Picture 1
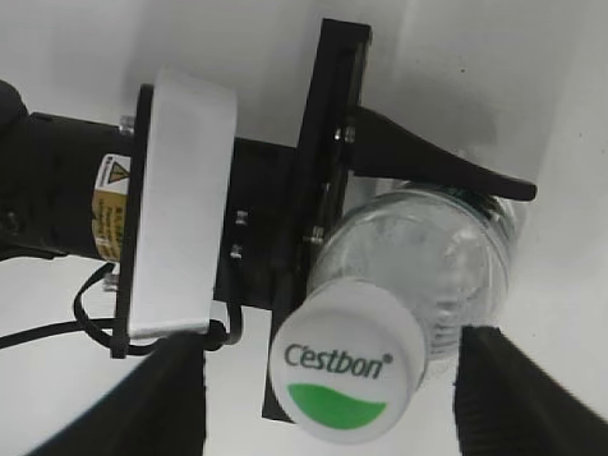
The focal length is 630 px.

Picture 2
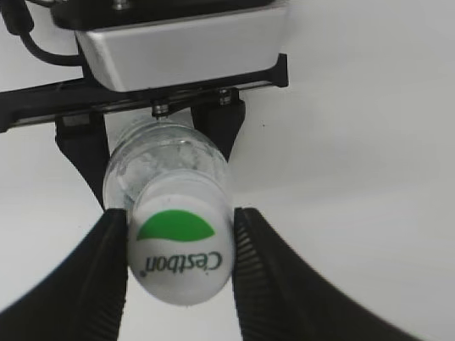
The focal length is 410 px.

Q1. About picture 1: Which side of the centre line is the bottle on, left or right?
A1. Right

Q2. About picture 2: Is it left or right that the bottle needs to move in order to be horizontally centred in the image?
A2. Right

